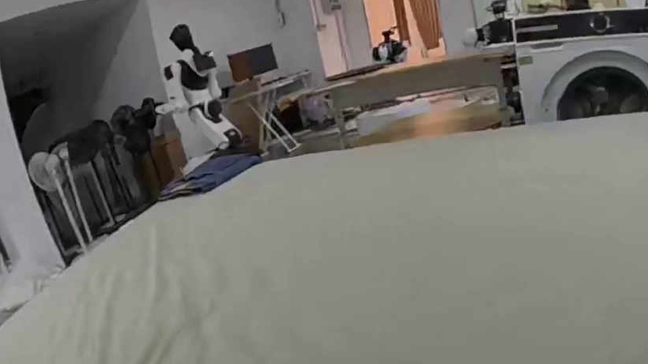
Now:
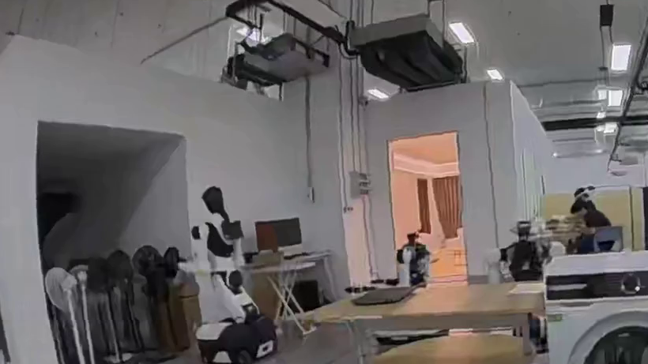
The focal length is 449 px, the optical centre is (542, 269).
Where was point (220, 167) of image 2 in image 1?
[185, 12]
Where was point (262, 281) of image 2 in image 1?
[242, 108]
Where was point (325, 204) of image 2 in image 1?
[296, 26]
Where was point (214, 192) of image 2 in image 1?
[181, 30]
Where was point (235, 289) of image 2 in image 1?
[215, 118]
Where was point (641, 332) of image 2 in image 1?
[614, 76]
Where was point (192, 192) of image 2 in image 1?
[159, 39]
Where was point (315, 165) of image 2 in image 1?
out of view
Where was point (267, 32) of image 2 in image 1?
out of view
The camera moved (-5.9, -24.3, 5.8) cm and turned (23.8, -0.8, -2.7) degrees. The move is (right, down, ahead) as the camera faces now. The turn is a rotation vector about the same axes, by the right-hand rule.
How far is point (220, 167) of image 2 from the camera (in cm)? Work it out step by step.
Same point in image 1: (185, 12)
Lens distortion: too large to triangulate
Estimated depth ~ 437.8 cm
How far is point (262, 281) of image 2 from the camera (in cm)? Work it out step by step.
Same point in image 1: (242, 108)
Lens distortion: too large to triangulate
Estimated depth ~ 435.4 cm
